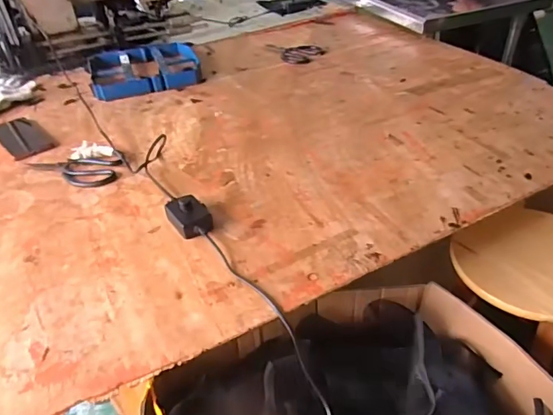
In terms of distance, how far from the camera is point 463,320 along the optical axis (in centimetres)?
73.0

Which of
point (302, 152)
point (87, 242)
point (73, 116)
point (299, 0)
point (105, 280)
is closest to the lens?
point (105, 280)

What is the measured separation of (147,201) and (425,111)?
0.592 meters

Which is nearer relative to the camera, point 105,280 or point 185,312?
point 185,312

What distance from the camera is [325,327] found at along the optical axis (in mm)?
797

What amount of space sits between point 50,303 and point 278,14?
1288 millimetres

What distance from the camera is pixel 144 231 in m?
0.710

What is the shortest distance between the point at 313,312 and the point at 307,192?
0.215 metres

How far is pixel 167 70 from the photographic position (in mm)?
1192

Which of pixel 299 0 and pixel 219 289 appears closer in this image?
pixel 219 289

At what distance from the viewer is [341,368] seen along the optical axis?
2.564ft

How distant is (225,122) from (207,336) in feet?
1.795

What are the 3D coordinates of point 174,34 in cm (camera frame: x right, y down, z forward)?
(-29.8, -51.0, 143.0)

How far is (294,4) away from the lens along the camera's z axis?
1647 millimetres

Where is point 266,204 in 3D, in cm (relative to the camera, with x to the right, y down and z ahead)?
(-1.5, -0.3, 74.7)

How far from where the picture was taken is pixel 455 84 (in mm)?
1072

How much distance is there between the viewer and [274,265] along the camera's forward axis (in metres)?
0.630

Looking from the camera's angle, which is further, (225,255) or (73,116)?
(73,116)

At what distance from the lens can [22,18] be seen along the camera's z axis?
4.540 ft

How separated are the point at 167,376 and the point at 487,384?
521 millimetres

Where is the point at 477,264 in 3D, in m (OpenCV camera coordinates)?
(0.362, 0.103, 0.795)

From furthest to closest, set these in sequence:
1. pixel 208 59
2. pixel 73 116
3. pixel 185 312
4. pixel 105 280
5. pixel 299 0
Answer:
1. pixel 299 0
2. pixel 208 59
3. pixel 73 116
4. pixel 105 280
5. pixel 185 312

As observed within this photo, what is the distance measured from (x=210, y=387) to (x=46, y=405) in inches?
9.26
